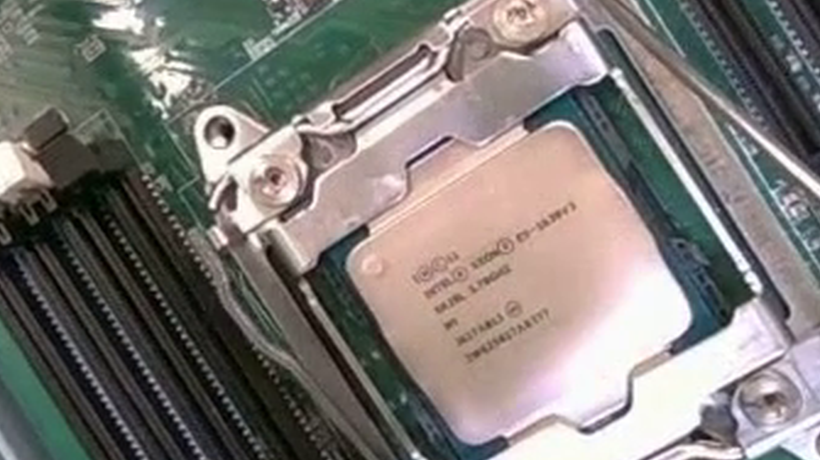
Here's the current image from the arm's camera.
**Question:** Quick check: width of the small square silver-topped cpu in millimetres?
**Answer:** about 43 mm

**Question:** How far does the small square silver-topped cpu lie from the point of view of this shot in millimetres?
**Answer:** about 151 mm

